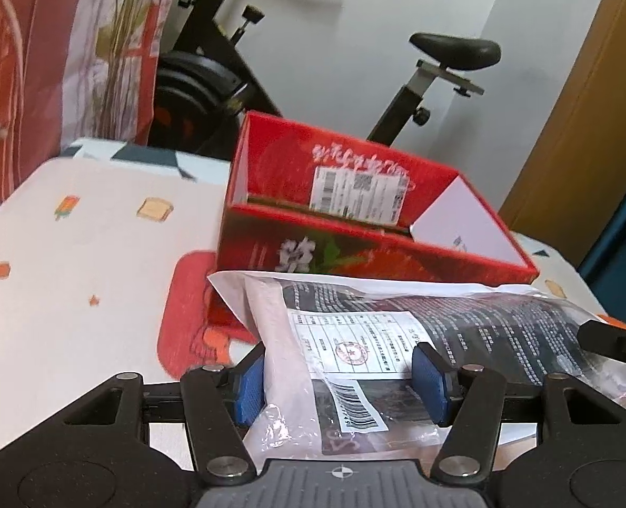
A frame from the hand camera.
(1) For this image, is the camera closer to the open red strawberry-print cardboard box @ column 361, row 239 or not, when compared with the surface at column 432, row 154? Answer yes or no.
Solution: yes
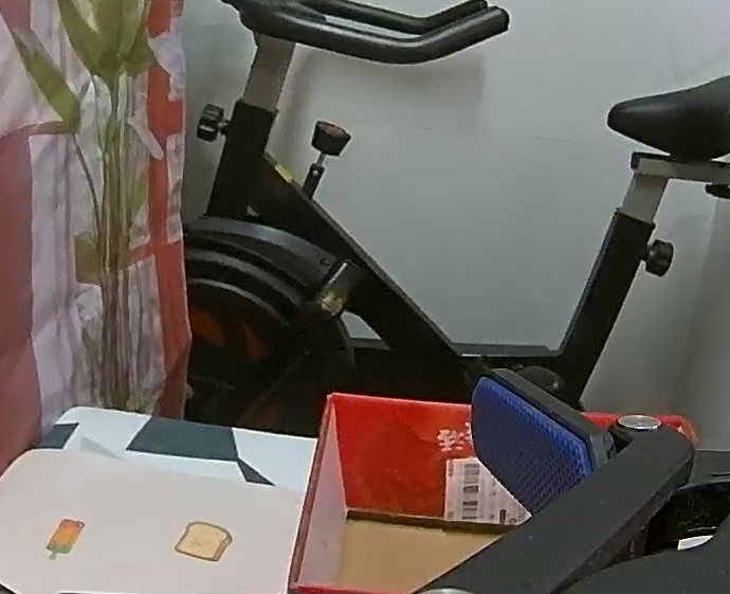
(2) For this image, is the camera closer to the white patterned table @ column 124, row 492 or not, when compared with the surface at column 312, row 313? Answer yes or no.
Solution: yes
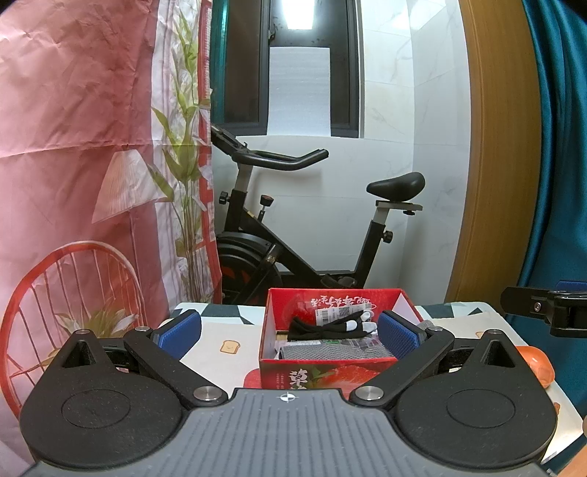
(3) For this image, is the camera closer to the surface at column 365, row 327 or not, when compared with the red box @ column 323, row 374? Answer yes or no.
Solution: no
